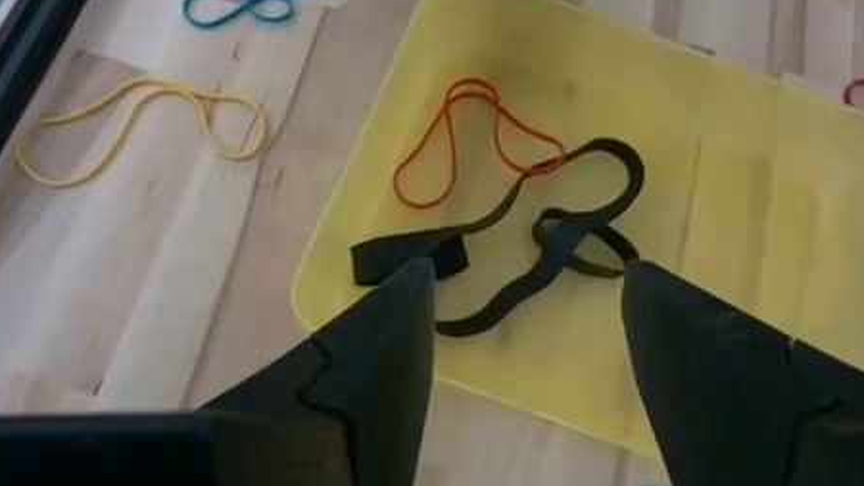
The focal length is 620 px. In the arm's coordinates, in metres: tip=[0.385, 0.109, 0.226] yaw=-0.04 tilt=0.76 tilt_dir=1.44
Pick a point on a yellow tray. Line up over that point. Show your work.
Yellow tray: at (770, 214)
Going straight down, the gripper lands at: (461, 390)
Offset right in the image ≈ 0.173 m
Offset up in the image ≈ 0.094 m
Image right, in the arm's axes = (cos(yaw), sin(yaw)) = (cos(-0.04), sin(-0.04)) = (0.999, -0.040)
Image up, in the arm's axes = (-sin(yaw), cos(yaw)) = (0.040, 0.999)
Move = offset right × image right + offset up × image up = 0.173 × (0.999, -0.040) + 0.094 × (0.040, 0.999) = (0.177, 0.087) m
Goal = tip + move = (0.385, 0.109) + (0.177, 0.087) = (0.562, 0.196) m
Distance to move = √(0.177² + 0.087²) = 0.197 m
Lined up before the move (within 0.02 m)? 0.197 ≥ 0.02, so no
